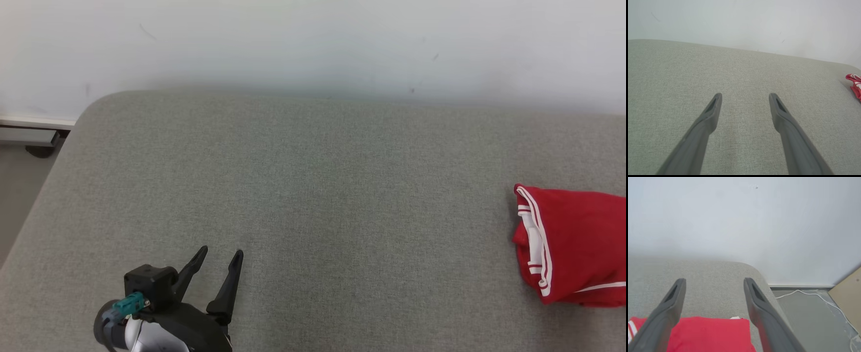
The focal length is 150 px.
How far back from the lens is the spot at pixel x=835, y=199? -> 61.1 centimeters
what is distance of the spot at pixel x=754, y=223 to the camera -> 57.0 centimeters
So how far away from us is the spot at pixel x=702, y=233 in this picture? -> 51.8 centimeters
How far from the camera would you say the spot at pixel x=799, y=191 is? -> 53.2 centimeters
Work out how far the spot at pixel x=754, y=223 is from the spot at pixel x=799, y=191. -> 17.9 centimeters
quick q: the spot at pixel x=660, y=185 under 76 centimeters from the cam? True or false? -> true
